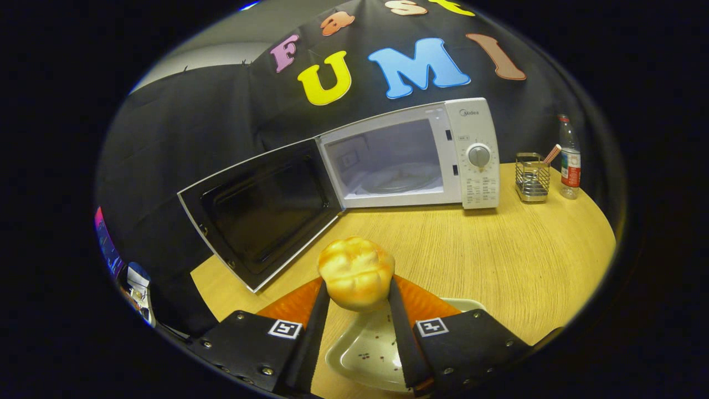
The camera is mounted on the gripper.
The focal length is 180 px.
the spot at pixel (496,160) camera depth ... 24.2 cm.
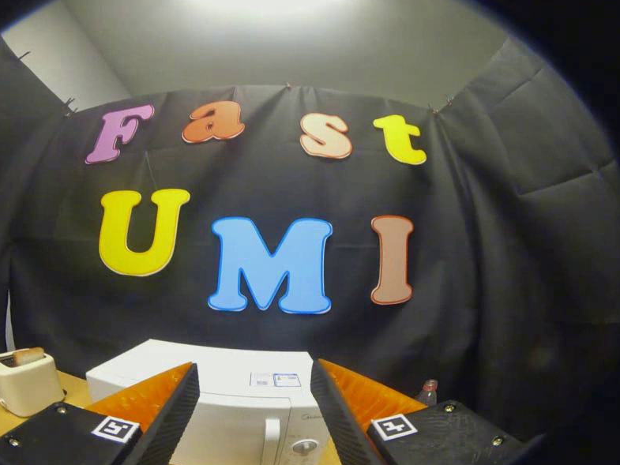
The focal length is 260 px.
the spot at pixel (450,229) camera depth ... 79.9 cm.
